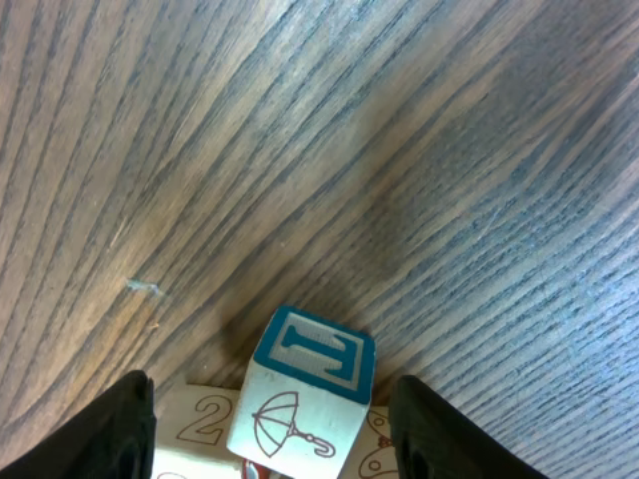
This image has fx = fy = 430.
Input: How far to the left or right of where the gripper is pointing is the white cube at pixel (302, 407) in millimeters?
Output: I'd say 5 millimetres to the right.
Input: How far off is the white cube at pixel (302, 407) from whoever took this picture in millimeters?
Output: Its depth is about 102 millimetres.
Input: Vertically, in the gripper's view, how far is the white cube at pixel (302, 407) from the jaws' center line in millimeters?
Output: A correction of 8 millimetres down.
